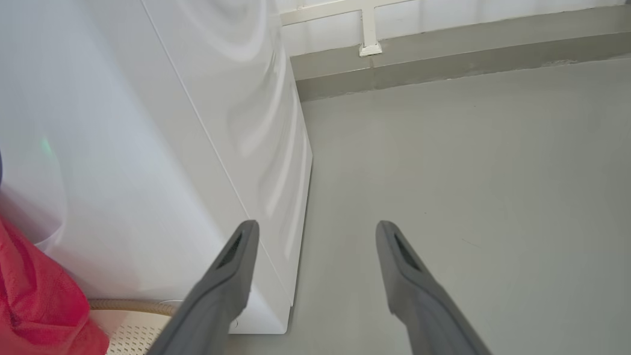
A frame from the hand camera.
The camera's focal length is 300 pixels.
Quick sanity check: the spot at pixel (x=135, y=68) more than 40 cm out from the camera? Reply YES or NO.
NO

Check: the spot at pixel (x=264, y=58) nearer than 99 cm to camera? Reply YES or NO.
YES

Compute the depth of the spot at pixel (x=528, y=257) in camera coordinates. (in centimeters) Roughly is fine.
45 cm

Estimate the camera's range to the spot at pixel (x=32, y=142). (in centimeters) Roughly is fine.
23 cm

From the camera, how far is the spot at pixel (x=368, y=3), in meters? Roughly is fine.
0.99 m

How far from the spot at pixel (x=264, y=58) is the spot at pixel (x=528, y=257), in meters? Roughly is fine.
0.50 m

